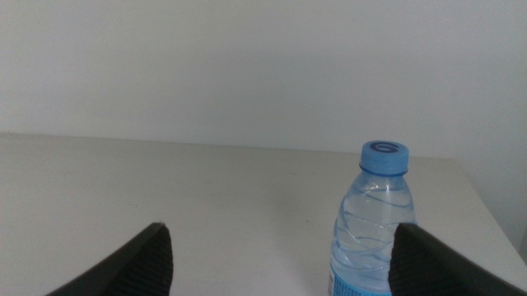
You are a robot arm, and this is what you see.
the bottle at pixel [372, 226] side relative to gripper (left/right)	right
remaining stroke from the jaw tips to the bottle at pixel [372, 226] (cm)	12
